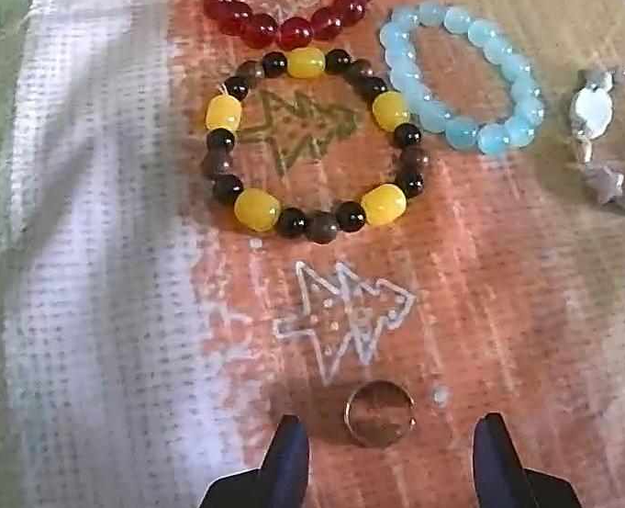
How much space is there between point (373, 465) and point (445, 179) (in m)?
0.097

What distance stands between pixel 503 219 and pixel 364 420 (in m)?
0.082

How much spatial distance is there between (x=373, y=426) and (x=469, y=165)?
95mm

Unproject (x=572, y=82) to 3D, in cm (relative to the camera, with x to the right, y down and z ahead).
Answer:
(10.4, -7.2, 20.6)

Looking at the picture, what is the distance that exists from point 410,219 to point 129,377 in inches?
3.96

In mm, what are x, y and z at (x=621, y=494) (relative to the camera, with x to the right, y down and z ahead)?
(95, 75, 145)

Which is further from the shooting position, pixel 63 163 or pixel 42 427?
pixel 63 163

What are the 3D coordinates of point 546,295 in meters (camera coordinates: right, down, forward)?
(0.076, 0.013, 0.172)

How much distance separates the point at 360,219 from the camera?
0.175 metres

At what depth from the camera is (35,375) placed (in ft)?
0.509

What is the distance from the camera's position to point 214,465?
14.8 centimetres

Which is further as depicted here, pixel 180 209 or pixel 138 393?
pixel 180 209

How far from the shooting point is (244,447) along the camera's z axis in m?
0.152

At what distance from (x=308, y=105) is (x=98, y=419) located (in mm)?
126

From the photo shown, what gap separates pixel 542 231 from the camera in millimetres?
181

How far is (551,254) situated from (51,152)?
0.586 feet

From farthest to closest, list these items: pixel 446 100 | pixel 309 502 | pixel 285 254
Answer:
pixel 446 100
pixel 285 254
pixel 309 502

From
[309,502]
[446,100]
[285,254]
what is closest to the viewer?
[309,502]

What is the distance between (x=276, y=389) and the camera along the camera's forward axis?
0.522 ft

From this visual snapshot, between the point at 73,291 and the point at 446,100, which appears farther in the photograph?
the point at 446,100

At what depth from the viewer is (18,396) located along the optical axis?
0.152 meters

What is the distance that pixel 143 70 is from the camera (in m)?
0.201

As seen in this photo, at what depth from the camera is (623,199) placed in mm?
186
